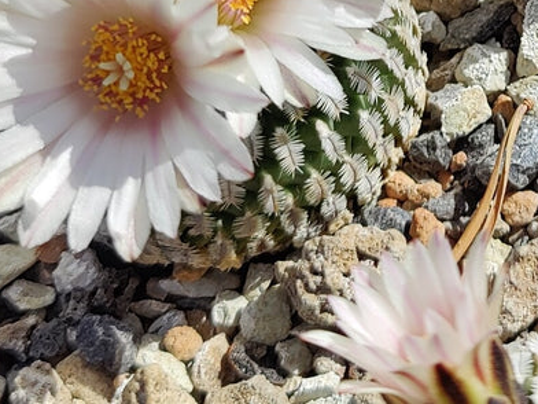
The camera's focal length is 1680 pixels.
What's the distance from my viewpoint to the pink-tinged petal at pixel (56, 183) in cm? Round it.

14 cm.

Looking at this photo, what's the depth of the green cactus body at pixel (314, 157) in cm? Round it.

15 cm.

